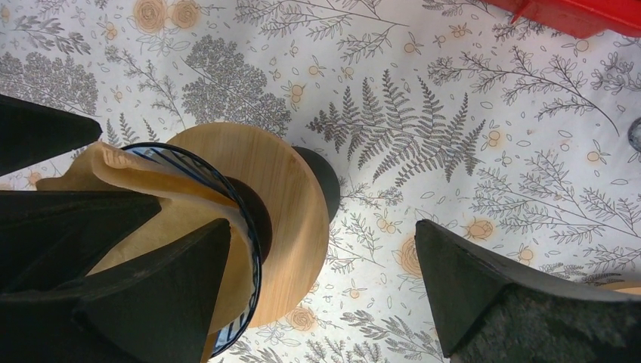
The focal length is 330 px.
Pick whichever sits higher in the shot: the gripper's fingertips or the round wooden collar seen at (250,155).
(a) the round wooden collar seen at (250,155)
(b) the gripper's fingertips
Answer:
(a)
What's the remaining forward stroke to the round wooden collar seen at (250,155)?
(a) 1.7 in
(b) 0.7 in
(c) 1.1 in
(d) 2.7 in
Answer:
(a)
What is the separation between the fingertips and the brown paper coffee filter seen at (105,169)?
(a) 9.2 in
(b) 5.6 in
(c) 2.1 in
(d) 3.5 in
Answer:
(d)
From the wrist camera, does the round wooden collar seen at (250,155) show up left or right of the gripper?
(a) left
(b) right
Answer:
(a)
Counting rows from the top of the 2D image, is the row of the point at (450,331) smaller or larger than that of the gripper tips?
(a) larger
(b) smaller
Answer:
(a)
